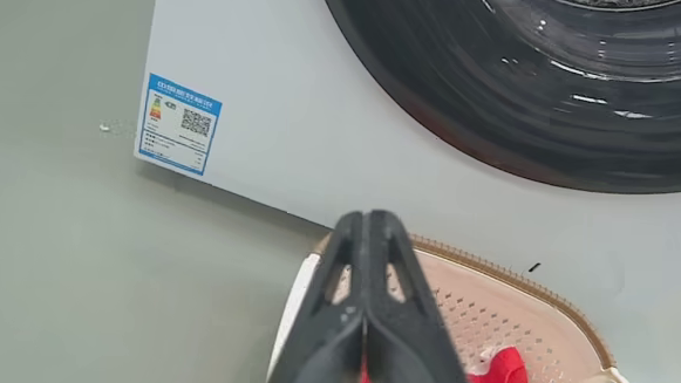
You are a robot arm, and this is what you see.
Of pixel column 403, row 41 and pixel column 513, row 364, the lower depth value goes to pixel column 403, row 41.
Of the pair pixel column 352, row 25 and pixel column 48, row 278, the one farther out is pixel column 48, row 278.
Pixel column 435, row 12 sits 0.417 meters from the camera.
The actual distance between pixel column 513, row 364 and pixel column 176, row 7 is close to 0.441 meters.
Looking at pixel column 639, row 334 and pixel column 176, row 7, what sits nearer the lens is pixel column 176, row 7.
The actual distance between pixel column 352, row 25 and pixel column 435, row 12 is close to 0.062 meters.
